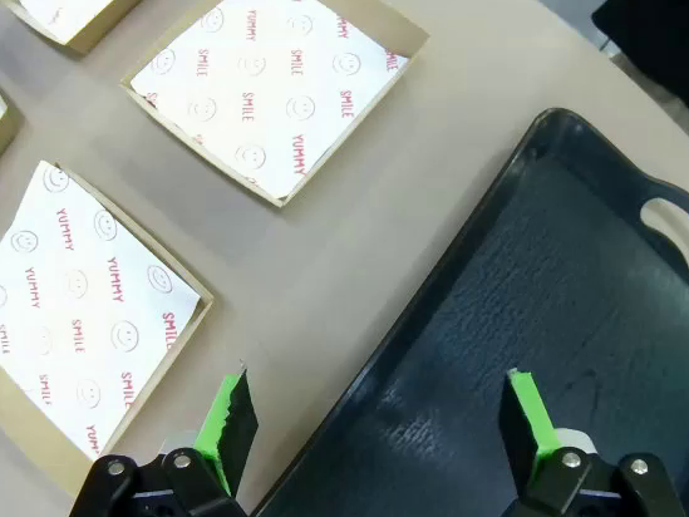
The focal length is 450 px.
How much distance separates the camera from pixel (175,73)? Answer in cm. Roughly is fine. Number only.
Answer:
26
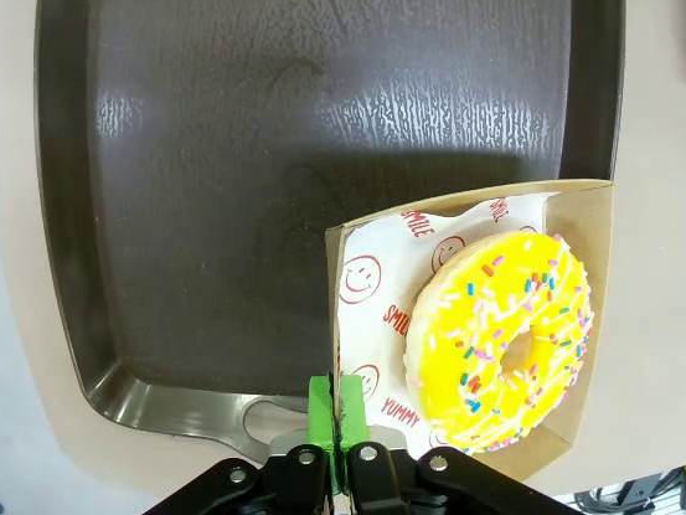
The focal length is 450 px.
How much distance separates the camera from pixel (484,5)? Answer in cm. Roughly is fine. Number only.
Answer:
19
